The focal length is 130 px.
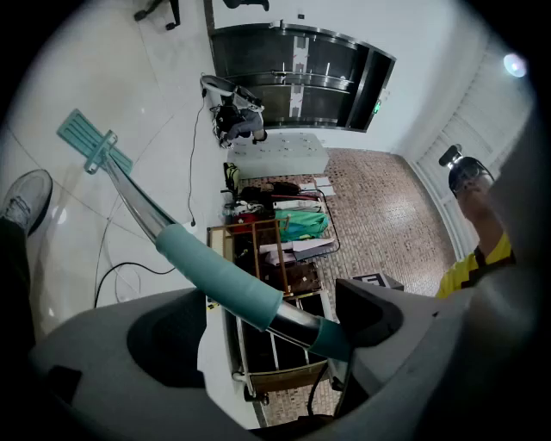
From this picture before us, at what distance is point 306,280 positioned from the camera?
4.116 feet

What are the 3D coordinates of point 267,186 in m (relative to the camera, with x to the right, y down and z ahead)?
(-0.135, -0.516, 1.957)

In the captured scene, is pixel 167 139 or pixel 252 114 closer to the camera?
pixel 167 139

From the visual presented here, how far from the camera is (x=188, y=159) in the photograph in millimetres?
886

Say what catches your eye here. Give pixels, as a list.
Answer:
- teal foam grip sleeve (219, 276)

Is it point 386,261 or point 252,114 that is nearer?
point 252,114

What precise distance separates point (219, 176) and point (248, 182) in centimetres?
83.7

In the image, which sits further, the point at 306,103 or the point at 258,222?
the point at 306,103

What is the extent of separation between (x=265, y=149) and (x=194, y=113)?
4.763ft

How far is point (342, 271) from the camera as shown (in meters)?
1.709

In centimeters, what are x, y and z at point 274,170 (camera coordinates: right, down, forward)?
(-3.5, -91.9, 234.4)

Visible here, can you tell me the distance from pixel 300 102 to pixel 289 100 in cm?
22.5

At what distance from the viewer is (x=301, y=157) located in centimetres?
215.2

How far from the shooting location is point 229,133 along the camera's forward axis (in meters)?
1.449

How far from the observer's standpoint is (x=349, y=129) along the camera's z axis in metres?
2.486

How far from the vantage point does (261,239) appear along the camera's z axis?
179.4cm

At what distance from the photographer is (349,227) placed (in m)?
2.015

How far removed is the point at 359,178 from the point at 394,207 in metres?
1.005
